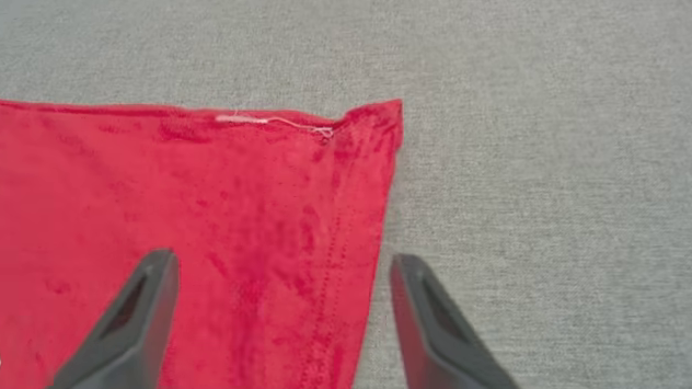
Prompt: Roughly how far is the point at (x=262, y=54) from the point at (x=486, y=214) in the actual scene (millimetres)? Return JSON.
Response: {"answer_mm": 158}

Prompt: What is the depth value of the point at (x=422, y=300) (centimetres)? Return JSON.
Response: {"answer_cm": 9.6}

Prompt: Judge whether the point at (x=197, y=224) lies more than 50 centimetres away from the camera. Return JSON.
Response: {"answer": false}

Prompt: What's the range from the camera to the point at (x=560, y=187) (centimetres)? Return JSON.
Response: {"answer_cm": 24.1}

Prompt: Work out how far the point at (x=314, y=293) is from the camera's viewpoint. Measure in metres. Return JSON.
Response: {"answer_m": 0.201}

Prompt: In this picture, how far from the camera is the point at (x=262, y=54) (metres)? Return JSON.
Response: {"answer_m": 0.310}

